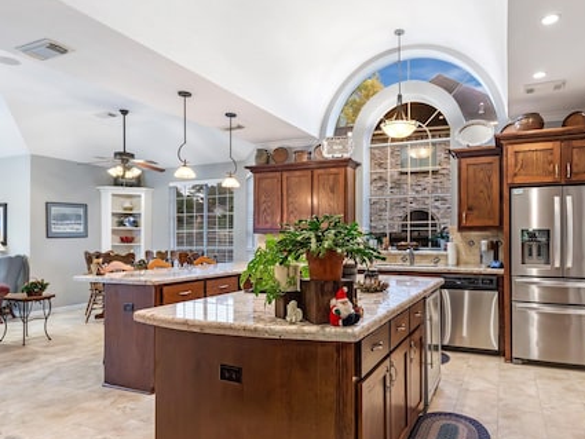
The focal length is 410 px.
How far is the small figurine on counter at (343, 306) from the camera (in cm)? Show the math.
Edge pixels: (343, 285), (343, 326)
Real size ≈ 17.4 cm
Apparent size = 326 − 285 = 41 px
Depth = focal length × real size / apparent size = 410 × 17.4 / 41 = 174.0 cm
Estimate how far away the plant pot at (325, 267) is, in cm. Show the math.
Edge pixels: (306, 260), (344, 260)
Real size ≈ 16.6 cm
Apparent size = 344 − 306 = 38 px
Depth = focal length × real size / apparent size = 410 × 16.6 / 38 = 179.1 cm
